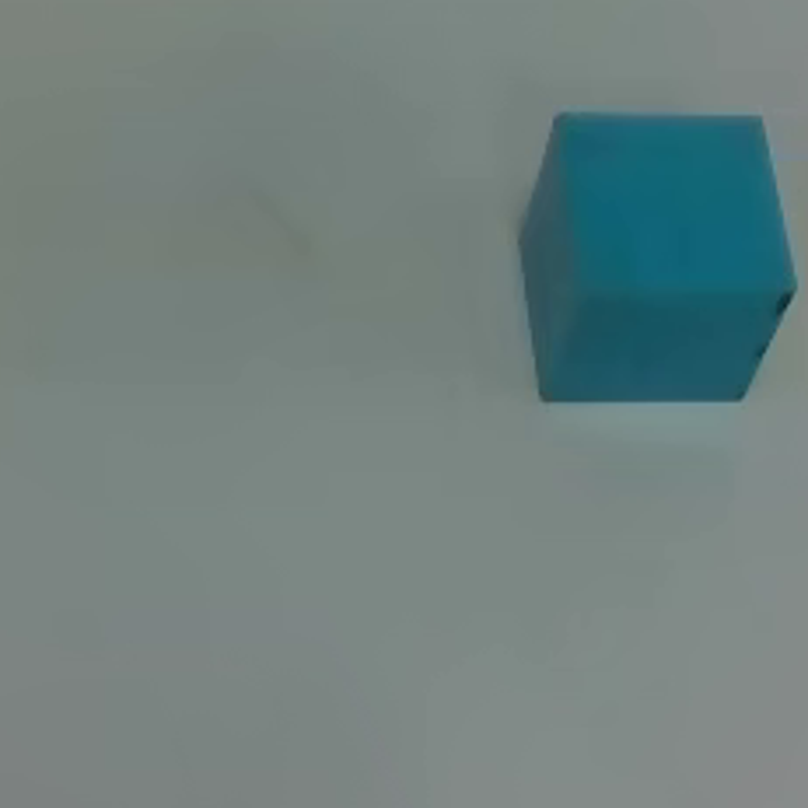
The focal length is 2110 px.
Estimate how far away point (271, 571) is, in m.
0.347
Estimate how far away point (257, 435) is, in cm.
36.2
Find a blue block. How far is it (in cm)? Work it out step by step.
Location: (659, 274)
Opposite edges: (659, 117), (659, 400)
Span in the image = 400 - 117 = 283 px
Physical span ≈ 4.9 cm
Distance = focal length * physical span / span in the image = 2110 * 4.9 / 283 = 36.5 cm
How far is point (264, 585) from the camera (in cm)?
34.5
